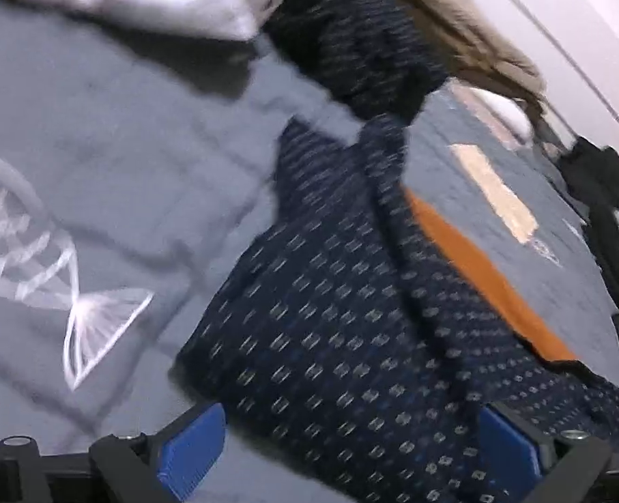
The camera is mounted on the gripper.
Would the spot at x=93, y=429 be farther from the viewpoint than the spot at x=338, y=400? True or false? False.
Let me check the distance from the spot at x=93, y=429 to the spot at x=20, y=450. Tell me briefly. Looks like 76 mm.
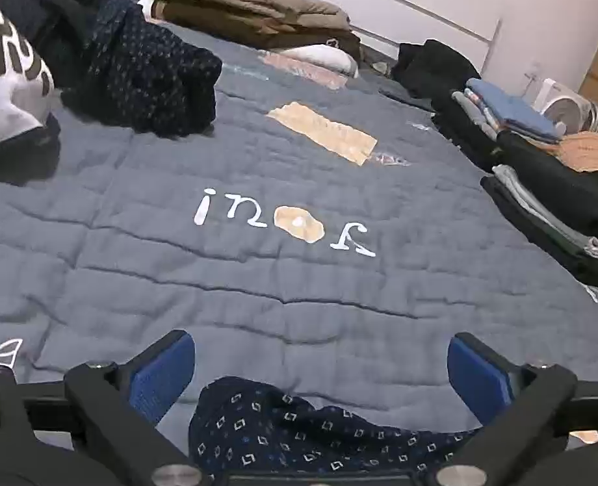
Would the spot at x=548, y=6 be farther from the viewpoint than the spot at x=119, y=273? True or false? True.
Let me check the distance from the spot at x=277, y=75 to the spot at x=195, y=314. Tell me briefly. Looks like 907 mm.
